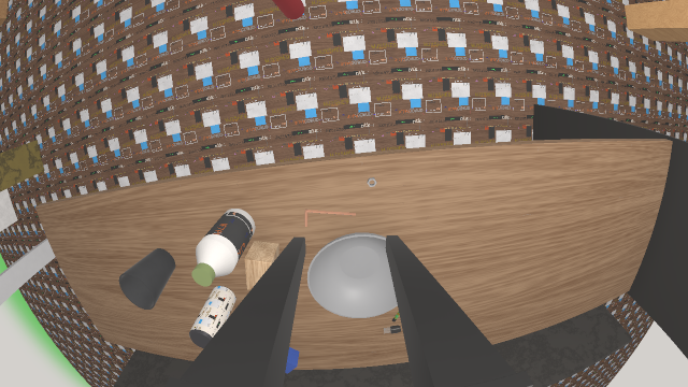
(1) Tell me the distance from the camera to the block at [259, 260]. Roughly is fine.
Solution: Roughly 0.43 metres
(2) whats closer to the camera the can at [212, 315] or the plug at [392, 329]
Solution: The can
(3) Determine whether the point at [140, 130] is positioned farther from the camera than the hex key at [325, 212]. Return a boolean.
Solution: True
(4) Say the depth of the point at [629, 135]. Roughly is fine.
Solution: Roughly 0.57 metres
